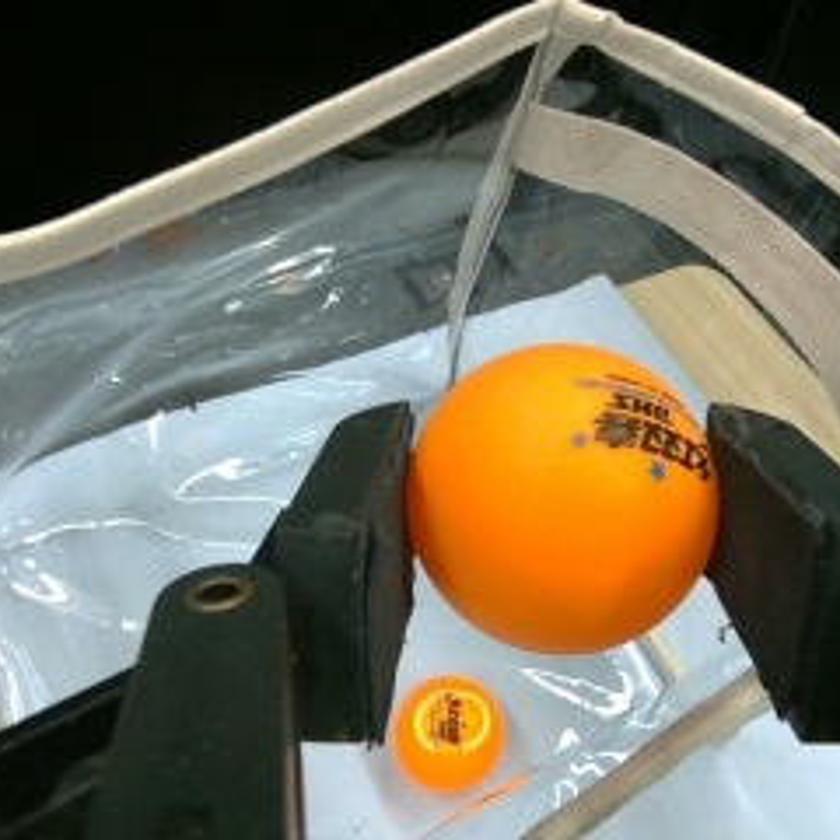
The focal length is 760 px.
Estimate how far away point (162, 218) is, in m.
0.157
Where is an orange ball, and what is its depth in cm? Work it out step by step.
Position in the image: (449, 722)
Endpoints: (448, 677), (448, 789)
Size in the image = 789 - 677 = 112 px
Real size: about 3.7 cm
Distance from the camera = focal length * real size / size in the image = 760 * 3.7 / 112 = 25.1 cm
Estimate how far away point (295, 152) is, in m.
0.170
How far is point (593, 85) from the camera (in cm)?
23.2
